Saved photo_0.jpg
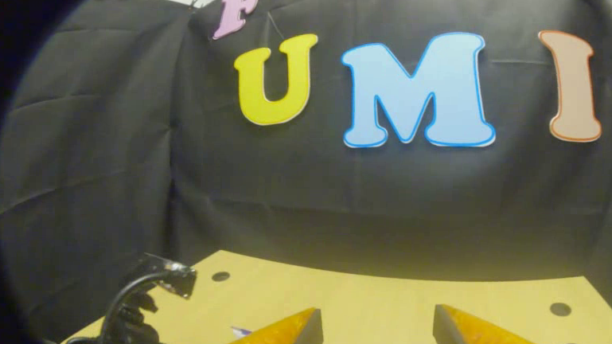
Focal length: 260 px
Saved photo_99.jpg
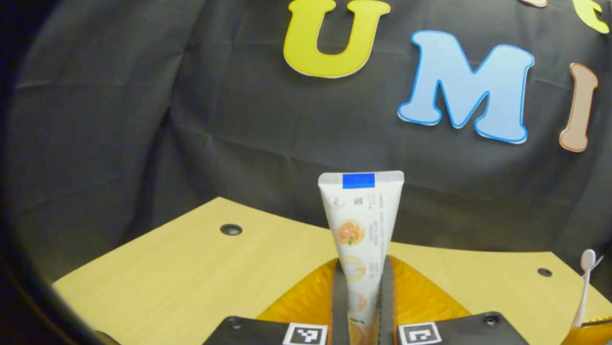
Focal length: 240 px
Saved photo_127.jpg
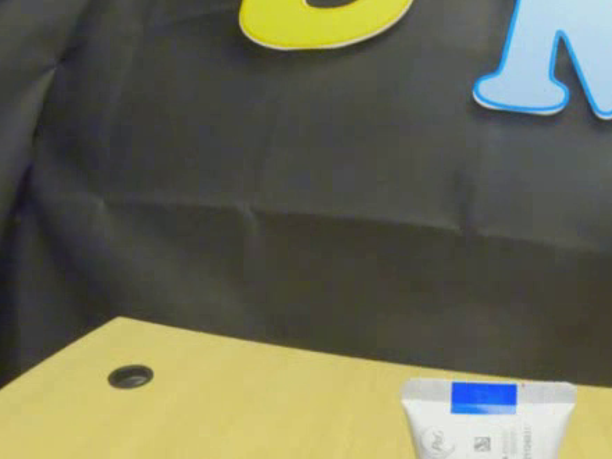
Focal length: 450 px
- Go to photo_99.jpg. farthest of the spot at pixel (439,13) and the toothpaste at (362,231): the spot at pixel (439,13)
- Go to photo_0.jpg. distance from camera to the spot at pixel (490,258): 0.441 metres
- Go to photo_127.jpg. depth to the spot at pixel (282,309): 0.624 metres
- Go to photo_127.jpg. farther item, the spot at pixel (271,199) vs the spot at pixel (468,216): the spot at pixel (271,199)
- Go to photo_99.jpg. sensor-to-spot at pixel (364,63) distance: 0.563 metres
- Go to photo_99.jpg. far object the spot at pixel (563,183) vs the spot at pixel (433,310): the spot at pixel (563,183)
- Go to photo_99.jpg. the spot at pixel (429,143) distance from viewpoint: 0.565 metres
